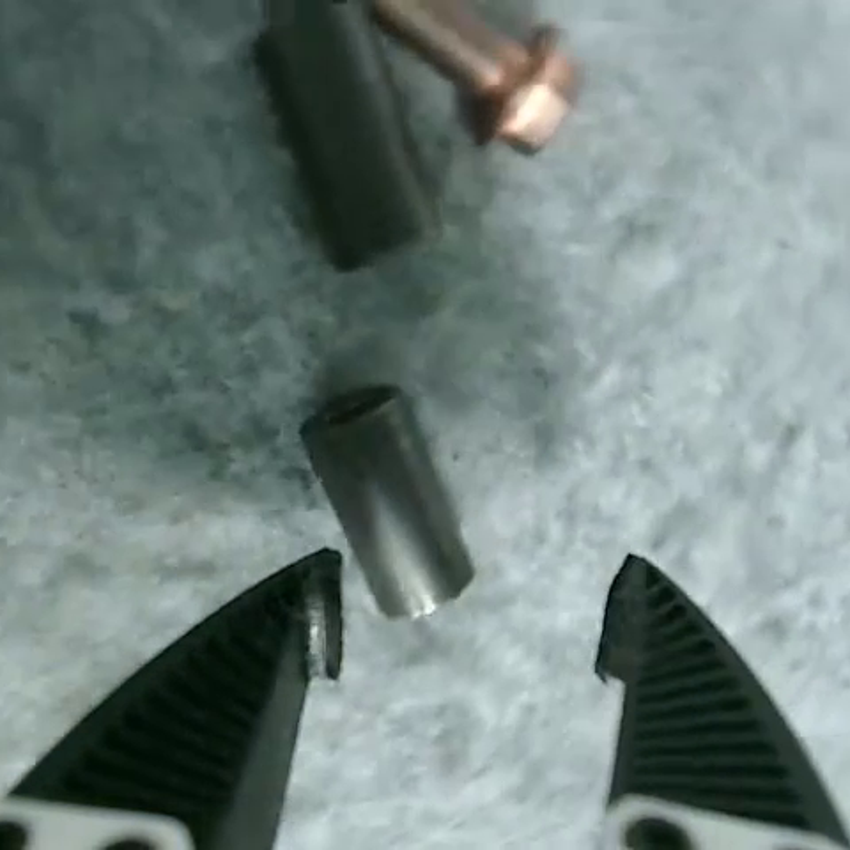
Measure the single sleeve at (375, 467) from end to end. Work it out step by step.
Physical span ≈ 3.9 cm
Endpoints: (343, 391), (435, 608)
Span in pixels = √((435 − 343)² + (608 − 391)²) = 236 px
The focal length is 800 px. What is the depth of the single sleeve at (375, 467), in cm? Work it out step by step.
Distance from the camera = focal length × physical span / span in pixels = 800 × 3.9 / 236 = 13.2 cm
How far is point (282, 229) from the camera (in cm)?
12.9
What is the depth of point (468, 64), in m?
0.123
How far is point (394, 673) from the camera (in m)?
0.146
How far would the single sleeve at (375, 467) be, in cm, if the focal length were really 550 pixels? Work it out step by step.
Distance from the camera = focal length × physical span / span in pixels = 550 × 3.9 / 236 = 9.1 cm
